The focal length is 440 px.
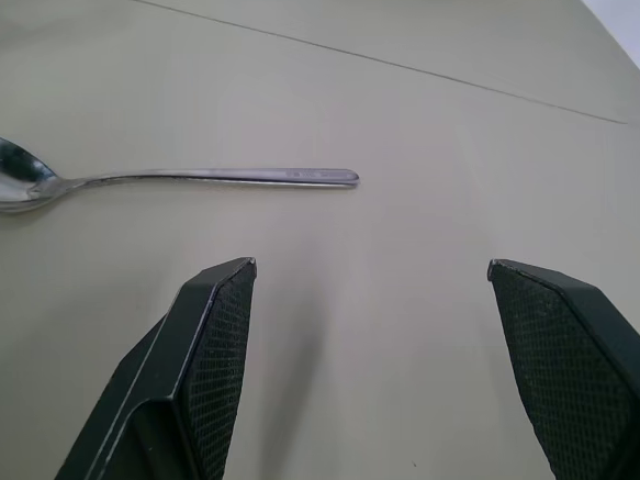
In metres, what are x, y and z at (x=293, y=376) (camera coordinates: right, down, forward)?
(-0.008, 0.042, 0.133)

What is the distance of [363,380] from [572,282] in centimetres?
7.6

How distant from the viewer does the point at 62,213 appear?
0.498 feet

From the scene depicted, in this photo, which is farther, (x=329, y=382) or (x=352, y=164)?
(x=352, y=164)

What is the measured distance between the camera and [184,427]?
0.192 feet

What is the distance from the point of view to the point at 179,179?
0.178 metres

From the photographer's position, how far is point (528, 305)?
84 mm

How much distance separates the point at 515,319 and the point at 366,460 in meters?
0.061

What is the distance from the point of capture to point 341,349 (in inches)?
5.60

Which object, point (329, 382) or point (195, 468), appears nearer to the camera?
point (195, 468)

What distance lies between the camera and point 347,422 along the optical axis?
12.7 cm

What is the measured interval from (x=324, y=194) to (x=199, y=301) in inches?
5.05

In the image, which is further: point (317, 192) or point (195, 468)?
point (317, 192)

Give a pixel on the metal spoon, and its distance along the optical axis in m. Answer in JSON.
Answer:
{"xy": [46, 188], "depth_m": 0.158}

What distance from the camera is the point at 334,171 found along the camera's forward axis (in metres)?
0.207

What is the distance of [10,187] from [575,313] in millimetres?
178

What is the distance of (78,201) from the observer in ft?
0.516

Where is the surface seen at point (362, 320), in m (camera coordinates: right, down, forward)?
(0.015, 0.028, 0.151)
